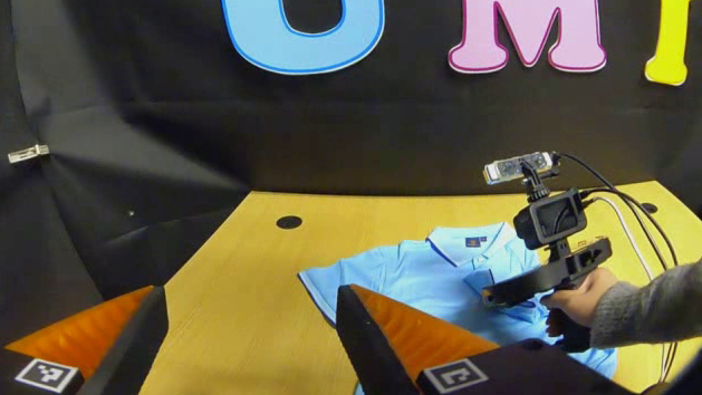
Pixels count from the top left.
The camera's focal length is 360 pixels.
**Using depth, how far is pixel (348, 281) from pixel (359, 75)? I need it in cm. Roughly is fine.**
Best guess: 40 centimeters.

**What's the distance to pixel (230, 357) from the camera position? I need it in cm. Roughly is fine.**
It's roughly 41 centimeters from the lens.

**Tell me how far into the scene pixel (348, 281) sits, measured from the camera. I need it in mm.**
The camera is 572 millimeters from pixel (348, 281).

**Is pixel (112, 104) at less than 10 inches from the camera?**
no

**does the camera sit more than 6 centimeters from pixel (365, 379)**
yes

